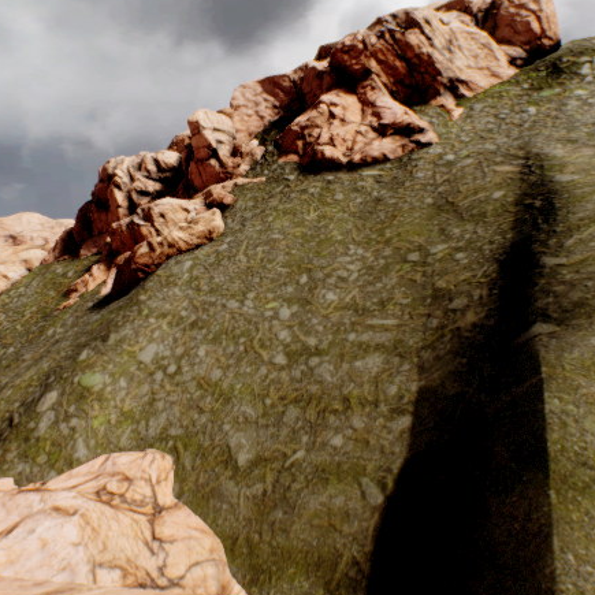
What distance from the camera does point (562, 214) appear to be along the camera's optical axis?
22250mm

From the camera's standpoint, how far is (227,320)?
92.7 ft

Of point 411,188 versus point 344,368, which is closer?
point 344,368

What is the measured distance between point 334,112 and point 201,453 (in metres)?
35.7

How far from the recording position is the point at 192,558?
16010mm

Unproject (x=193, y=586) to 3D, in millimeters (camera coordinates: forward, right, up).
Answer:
(15066, -3445, -9130)

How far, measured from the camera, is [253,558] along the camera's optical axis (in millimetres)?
16291

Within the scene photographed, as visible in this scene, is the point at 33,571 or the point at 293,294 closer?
the point at 33,571

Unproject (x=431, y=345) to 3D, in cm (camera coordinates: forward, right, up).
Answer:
(2097, 589, -198)

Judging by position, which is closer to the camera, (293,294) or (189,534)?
(189,534)

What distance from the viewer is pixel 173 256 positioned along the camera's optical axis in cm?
3561

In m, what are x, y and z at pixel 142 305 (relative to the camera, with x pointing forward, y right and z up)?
(30.87, -11.24, -0.50)

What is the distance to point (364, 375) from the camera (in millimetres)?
21455

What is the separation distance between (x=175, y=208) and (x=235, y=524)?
33611mm

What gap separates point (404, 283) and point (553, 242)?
7.75 m

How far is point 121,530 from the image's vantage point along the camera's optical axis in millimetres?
15831

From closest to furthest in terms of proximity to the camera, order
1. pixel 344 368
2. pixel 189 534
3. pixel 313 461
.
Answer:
1. pixel 189 534
2. pixel 313 461
3. pixel 344 368

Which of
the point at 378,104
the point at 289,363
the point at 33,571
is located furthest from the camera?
the point at 378,104

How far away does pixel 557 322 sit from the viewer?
51.4ft

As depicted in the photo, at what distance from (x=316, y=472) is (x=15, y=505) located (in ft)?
36.4

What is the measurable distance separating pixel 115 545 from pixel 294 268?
19.7 meters

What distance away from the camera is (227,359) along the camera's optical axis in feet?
84.6

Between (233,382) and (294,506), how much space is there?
830 cm
